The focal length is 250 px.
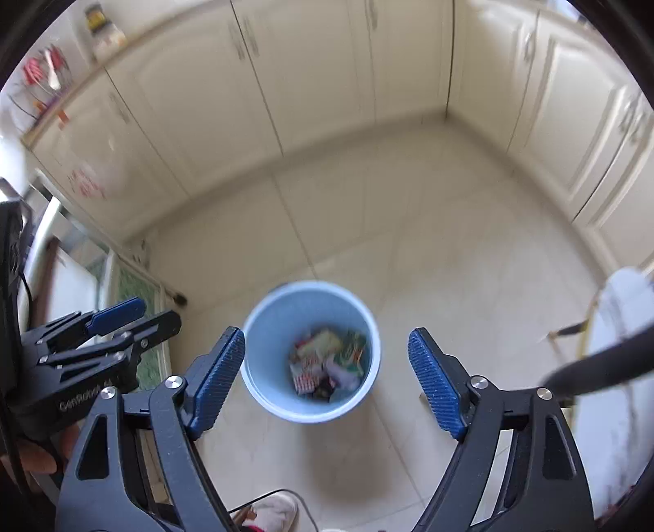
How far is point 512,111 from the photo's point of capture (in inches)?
26.52

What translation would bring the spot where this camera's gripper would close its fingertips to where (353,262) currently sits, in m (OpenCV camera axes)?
(0.088, -0.043, 0.637)

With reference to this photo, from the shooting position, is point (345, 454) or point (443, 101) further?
point (443, 101)

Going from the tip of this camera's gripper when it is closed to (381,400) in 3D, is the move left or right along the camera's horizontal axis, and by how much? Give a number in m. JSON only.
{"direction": "right", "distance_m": 0.146}

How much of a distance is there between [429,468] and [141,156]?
4.467ft

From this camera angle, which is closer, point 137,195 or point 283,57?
point 283,57

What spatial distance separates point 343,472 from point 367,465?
64mm

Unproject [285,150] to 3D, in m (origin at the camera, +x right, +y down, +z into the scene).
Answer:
(-0.165, -0.484, 0.992)

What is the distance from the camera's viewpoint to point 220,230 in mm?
944

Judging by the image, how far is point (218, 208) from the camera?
1005 mm

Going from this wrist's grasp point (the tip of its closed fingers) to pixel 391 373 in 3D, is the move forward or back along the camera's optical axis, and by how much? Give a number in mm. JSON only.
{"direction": "forward", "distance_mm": 473}

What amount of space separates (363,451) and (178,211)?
1.16 meters

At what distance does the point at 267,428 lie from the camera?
573 millimetres

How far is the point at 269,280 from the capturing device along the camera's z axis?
0.81 metres

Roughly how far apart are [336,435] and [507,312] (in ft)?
1.96

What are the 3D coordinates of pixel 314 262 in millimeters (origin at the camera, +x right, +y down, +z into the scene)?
(-33, -5, 809)

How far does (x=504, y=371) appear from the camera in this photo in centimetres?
51.9

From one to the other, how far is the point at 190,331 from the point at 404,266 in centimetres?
72.6

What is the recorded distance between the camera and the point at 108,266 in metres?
0.52

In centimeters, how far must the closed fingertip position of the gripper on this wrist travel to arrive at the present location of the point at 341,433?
57.7

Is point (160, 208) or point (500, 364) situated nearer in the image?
point (500, 364)

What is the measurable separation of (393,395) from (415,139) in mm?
1078

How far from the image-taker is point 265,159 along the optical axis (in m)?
0.99

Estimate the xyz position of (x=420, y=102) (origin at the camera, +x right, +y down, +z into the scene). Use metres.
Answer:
(0.467, -0.788, 0.982)

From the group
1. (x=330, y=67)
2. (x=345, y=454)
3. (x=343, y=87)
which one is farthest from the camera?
(x=343, y=87)

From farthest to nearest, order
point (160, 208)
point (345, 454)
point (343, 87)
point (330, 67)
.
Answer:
point (160, 208) → point (343, 87) → point (330, 67) → point (345, 454)

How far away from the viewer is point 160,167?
786mm
